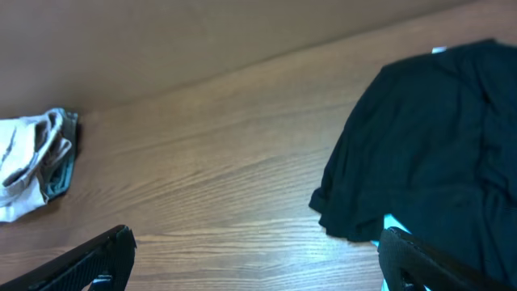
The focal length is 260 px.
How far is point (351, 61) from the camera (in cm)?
55.3
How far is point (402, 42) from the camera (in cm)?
53.2
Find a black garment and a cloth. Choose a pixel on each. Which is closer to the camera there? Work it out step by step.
Black garment: at (422, 164), depth: about 39.0 cm
Cloth: at (35, 148), depth: about 61.8 cm
Depths: 39.0 < 61.8
Closer to the camera: black garment
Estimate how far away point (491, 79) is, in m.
0.41
